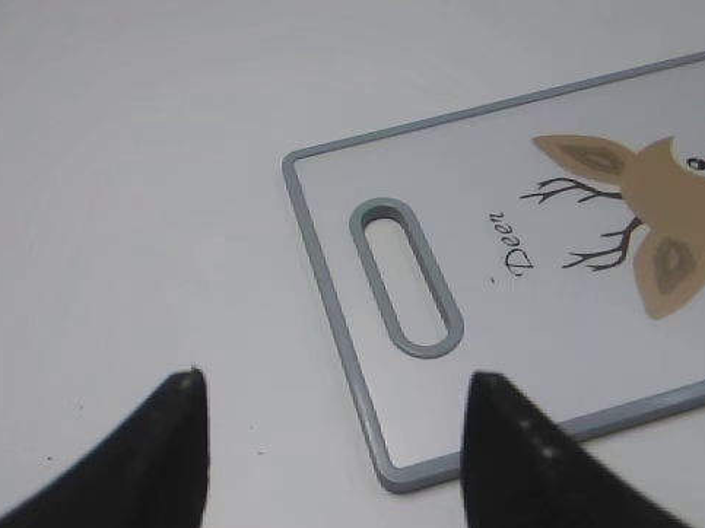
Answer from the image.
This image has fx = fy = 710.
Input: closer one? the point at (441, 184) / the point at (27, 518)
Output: the point at (27, 518)
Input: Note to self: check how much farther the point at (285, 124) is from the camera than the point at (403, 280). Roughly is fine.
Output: around 9 centimetres
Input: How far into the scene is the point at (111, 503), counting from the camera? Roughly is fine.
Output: around 8 centimetres
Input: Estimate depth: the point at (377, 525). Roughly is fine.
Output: around 33 centimetres
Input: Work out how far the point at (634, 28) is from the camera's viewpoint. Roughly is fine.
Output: around 53 centimetres
